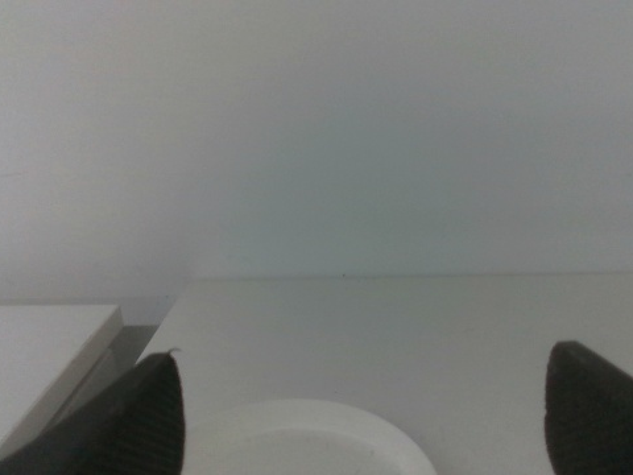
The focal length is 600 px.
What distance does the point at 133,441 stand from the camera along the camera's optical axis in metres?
0.097

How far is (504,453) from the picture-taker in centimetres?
39.4

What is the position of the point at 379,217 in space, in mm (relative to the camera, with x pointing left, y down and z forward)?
(-67, -22, 636)

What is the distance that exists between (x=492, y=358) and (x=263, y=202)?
28.6 centimetres

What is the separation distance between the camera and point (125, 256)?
2.229 feet

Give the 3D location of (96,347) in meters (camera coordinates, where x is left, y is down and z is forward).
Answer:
(0.206, 0.104, 0.576)

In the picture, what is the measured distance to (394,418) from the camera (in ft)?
1.418

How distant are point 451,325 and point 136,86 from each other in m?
0.387

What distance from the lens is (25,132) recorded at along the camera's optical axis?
0.632 meters

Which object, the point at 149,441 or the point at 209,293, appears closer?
the point at 149,441

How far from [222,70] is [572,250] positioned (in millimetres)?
412

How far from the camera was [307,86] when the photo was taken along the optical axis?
1.946ft

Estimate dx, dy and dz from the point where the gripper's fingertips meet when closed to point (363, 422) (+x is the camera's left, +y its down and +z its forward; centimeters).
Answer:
(-2.2, 9.6, 29.1)

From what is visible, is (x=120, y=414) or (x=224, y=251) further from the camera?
(x=224, y=251)

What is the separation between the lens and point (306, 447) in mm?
406

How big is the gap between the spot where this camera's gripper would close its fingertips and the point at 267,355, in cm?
41.6

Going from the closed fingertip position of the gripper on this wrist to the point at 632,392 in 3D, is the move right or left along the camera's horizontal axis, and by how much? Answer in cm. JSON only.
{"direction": "right", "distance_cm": 4.0}

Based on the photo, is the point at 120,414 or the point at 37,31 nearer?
the point at 120,414

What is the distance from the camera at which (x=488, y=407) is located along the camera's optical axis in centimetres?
43.8

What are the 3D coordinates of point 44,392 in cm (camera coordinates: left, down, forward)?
(21.6, 12.3, 48.8)

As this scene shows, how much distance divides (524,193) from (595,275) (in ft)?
0.408

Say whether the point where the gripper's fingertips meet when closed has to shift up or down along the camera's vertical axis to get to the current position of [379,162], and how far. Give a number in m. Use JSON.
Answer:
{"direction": "up", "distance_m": 0.108}

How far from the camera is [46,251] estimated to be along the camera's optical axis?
684mm

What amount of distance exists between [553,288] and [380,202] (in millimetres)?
201

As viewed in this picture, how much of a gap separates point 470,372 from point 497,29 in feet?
1.049
